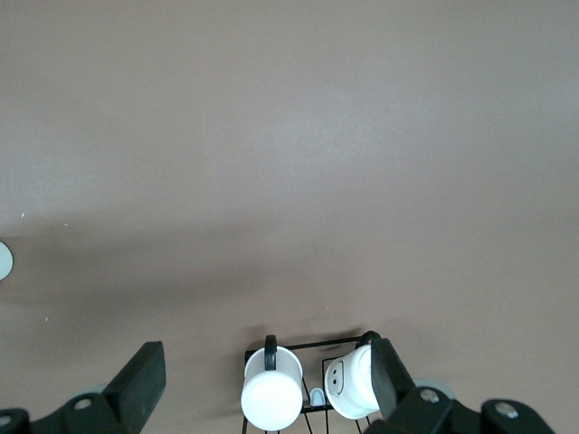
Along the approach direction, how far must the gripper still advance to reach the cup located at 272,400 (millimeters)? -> About 305 mm along the axis.
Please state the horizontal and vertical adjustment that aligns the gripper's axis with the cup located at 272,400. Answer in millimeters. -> Move 13 mm left and 235 mm down.
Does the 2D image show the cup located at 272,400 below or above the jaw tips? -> In the 2D image, the cup located at 272,400 is below the jaw tips.
